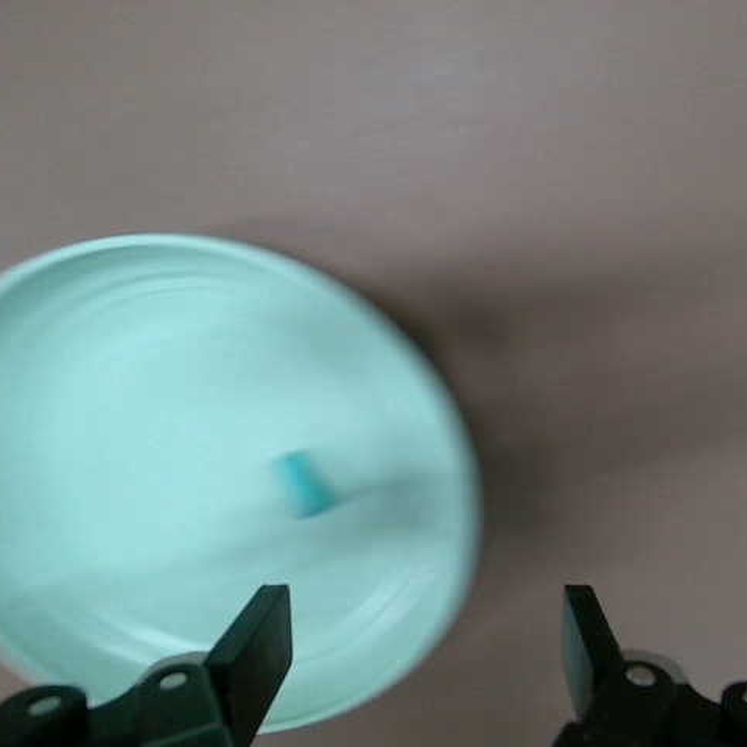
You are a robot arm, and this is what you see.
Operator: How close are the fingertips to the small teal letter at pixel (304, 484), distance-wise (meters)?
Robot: 0.085
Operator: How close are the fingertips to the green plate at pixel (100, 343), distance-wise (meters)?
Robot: 0.150
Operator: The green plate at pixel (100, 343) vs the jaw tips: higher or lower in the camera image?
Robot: higher
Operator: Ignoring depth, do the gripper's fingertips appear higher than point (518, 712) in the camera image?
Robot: yes
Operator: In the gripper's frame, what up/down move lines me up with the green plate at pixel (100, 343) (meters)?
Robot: up: 0.071
